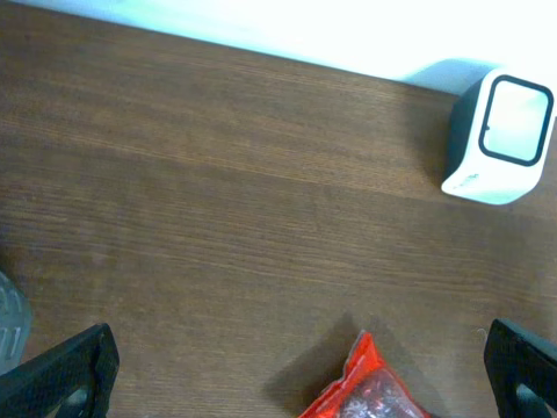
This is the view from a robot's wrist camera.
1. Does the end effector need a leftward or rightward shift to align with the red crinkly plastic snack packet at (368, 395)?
right
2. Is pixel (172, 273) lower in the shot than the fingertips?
no
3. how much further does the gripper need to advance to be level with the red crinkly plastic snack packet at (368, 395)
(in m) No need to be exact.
0.15
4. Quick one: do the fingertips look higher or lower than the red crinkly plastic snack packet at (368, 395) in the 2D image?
higher
